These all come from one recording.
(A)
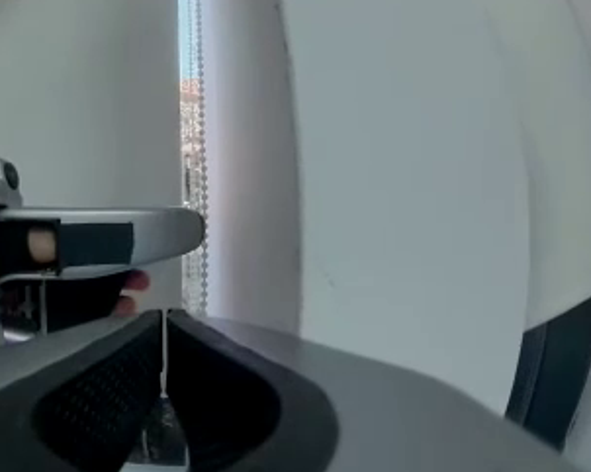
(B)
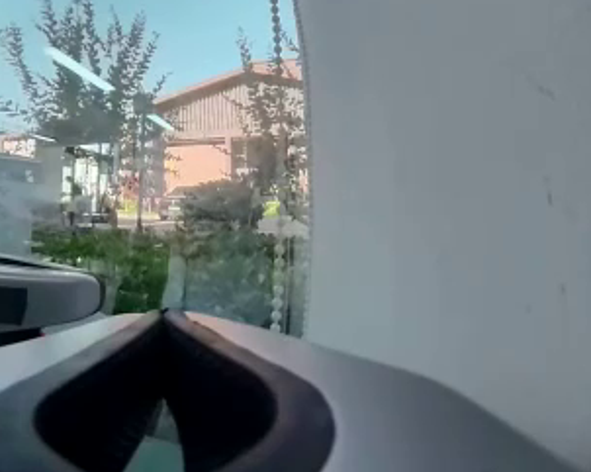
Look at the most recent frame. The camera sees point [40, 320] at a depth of 4.7 inches.
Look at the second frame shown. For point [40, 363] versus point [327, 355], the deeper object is point [327, 355].
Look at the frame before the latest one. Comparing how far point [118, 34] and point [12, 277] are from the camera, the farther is point [118, 34].
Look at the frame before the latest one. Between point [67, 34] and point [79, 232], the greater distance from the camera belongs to point [67, 34].
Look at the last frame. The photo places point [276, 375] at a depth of 3.0 inches.
